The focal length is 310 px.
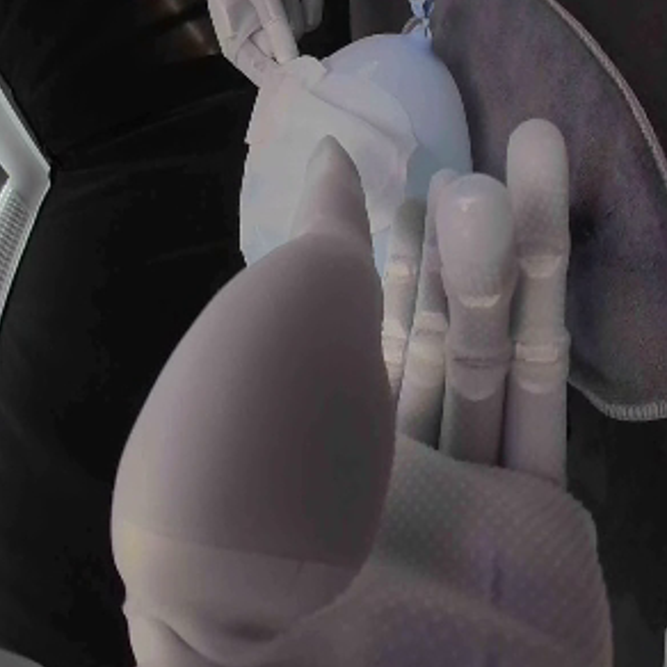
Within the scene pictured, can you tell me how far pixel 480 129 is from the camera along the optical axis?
0.177m

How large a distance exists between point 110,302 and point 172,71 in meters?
0.776

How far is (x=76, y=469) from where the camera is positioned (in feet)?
2.439

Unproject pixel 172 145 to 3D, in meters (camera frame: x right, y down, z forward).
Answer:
(-0.670, -0.606, 1.069)

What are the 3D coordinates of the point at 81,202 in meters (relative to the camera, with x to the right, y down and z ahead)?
(-1.128, -0.429, 1.044)

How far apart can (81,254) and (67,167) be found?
553 millimetres

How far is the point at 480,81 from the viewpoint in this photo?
0.533 feet

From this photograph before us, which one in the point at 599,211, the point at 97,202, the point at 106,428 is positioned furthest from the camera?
the point at 97,202

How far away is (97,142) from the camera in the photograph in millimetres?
1105

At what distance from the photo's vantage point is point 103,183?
1.058m

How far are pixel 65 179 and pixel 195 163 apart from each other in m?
0.819

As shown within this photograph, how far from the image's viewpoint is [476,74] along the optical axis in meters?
0.165

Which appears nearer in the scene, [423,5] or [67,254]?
[423,5]

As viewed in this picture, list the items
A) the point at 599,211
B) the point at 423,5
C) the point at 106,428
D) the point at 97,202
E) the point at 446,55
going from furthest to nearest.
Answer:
the point at 97,202 → the point at 106,428 → the point at 446,55 → the point at 423,5 → the point at 599,211

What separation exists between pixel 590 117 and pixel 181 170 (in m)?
1.241

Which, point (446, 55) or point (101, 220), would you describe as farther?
point (101, 220)

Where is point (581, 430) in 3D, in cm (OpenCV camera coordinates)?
(13.0, 4.6, 13.2)

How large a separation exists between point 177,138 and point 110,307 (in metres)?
0.622

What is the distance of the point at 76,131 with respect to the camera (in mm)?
1028

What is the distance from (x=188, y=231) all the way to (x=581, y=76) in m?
1.071

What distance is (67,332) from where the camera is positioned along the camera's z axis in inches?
34.55

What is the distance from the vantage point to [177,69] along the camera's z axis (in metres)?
0.956

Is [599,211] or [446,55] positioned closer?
[599,211]
